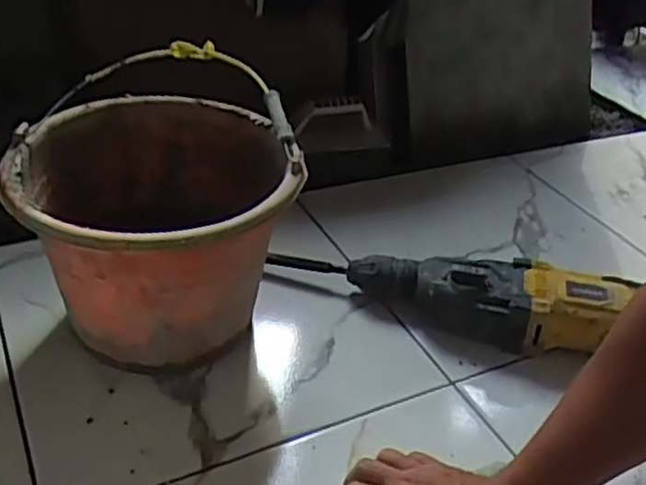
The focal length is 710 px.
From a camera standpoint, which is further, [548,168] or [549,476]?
[548,168]

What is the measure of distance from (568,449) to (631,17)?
152.7cm

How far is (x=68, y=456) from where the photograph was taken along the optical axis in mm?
639

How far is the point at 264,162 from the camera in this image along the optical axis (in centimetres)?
81.1

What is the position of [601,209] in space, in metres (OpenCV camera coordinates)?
(0.428, -0.051, 1.083)

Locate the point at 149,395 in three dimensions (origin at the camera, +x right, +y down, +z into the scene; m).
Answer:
(-0.169, 0.149, 0.706)

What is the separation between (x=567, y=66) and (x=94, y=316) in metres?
0.988

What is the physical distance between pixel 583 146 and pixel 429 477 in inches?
35.06

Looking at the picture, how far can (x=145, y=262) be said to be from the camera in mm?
598

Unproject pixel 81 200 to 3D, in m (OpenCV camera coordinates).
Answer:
(-0.267, -0.046, 0.799)

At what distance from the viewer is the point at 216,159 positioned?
2.679 ft

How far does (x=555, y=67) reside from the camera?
1287mm

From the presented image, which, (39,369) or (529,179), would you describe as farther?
(529,179)

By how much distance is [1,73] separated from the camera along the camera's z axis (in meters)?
1.020

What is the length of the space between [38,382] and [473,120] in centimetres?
85.6

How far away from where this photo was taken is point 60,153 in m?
0.752

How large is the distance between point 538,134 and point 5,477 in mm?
1019

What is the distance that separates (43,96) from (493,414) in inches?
30.76

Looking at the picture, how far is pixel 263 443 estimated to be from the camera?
67.0 cm

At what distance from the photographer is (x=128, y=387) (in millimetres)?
714

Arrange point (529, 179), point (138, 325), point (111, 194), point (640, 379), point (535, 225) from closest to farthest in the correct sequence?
point (640, 379), point (138, 325), point (111, 194), point (535, 225), point (529, 179)

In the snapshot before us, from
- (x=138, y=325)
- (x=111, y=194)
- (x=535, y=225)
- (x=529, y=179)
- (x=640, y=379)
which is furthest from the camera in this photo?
(x=529, y=179)

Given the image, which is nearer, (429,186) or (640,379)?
(640,379)
